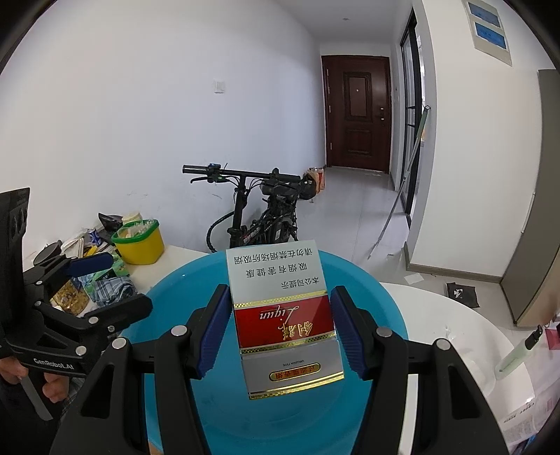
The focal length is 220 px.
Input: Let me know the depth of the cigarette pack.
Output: It's about 0.11 m away.
